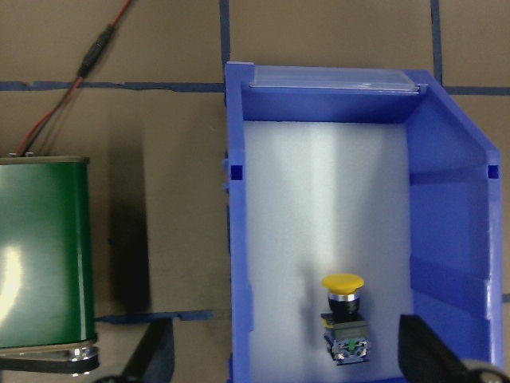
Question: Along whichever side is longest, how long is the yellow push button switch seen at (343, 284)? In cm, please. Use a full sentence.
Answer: Taking its longest dimension, the yellow push button switch seen at (343, 284) measures about 3.7 cm.

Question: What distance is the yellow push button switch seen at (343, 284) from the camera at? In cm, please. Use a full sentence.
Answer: Along the camera's viewing axis, the yellow push button switch seen at (343, 284) is 34.2 cm out.

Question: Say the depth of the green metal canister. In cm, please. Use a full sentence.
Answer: In this image, the depth of the green metal canister is roughly 30.5 cm.

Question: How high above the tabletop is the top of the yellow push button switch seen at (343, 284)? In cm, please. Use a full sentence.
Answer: Measured up from the tabletop, the highest point of the yellow push button switch seen at (343, 284) is at 6.5 cm.

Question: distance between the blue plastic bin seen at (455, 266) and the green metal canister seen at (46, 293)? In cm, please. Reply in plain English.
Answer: Straight-line distance, the blue plastic bin seen at (455, 266) to the green metal canister seen at (46, 293): 34.1 cm.

